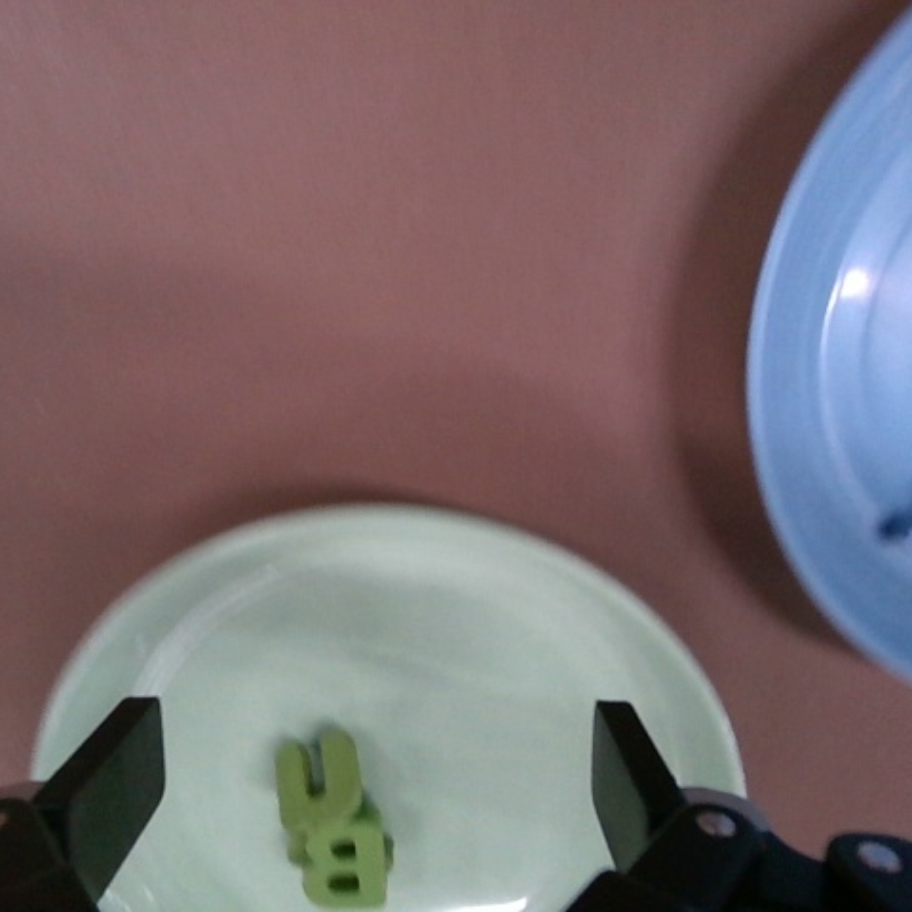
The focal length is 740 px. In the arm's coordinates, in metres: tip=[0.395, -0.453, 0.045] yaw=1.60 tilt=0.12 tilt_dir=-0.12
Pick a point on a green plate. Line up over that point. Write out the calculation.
Green plate: at (192, 629)
Spot straight below the gripper: (391, 643)
Error right in the picture ≈ -0.056 m
Error up in the picture ≈ 0.007 m
Picture right, in the arm's axes = (cos(yaw), sin(yaw)) = (cos(1.60), sin(1.60)) = (-0.029, 1.000)
Picture up, in the arm's axes = (-sin(yaw), cos(yaw)) = (-1.000, -0.029)
Move = error right × picture right + error up × picture up = -0.056 × (-0.029, 1.000) + 0.007 × (-1.000, -0.029) = (-0.005, -0.056) m
Goal = tip + move = (0.395, -0.453) + (-0.005, -0.056) = (0.390, -0.509) m
Length of the move = √((-0.005)² + (-0.056)²) = 0.056 m
Lined up already (within 0.02 m)? 0.056 ≥ 0.02, so no
